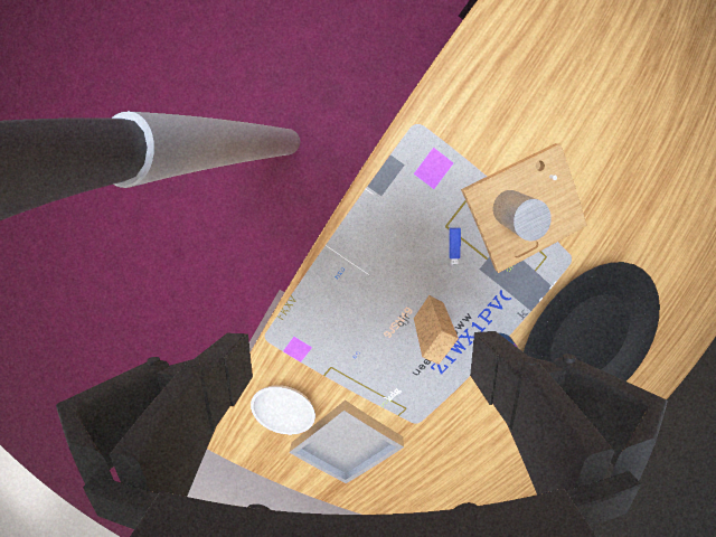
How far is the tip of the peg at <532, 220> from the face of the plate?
approximately 5.8 centimetres
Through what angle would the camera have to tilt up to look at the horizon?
approximately 70 degrees
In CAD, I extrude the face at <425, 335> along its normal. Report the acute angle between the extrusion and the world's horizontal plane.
approximately 0 degrees
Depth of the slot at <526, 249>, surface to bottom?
approximately 0.5 centimetres
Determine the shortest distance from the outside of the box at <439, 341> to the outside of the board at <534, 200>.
approximately 7.1 centimetres
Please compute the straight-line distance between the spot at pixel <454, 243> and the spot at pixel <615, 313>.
approximately 26.9 centimetres
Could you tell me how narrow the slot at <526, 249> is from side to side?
approximately 1.0 centimetres
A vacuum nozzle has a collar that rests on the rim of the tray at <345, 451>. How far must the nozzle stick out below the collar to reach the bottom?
approximately 1.4 centimetres
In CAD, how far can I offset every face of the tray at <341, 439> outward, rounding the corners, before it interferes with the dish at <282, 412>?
approximately 1.1 centimetres
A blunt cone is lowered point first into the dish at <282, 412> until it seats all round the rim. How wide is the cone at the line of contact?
approximately 8.2 centimetres
